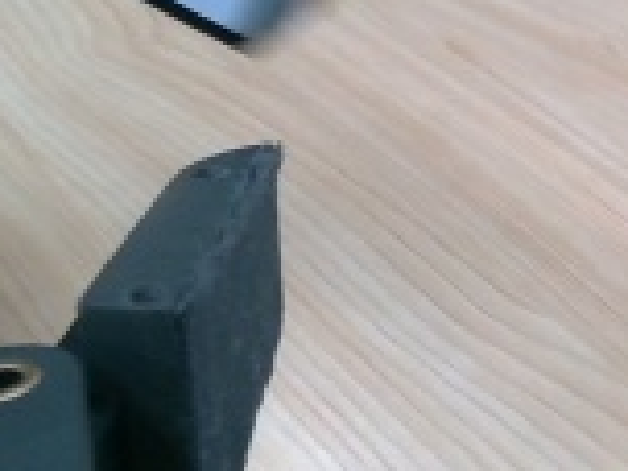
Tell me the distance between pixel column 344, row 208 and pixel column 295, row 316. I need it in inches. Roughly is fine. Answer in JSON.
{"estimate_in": 2}
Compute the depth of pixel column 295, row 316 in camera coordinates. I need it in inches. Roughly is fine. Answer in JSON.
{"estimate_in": 10}
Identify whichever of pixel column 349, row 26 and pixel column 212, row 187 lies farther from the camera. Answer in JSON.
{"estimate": "pixel column 349, row 26"}
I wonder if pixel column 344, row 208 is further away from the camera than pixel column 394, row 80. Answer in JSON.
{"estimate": false}
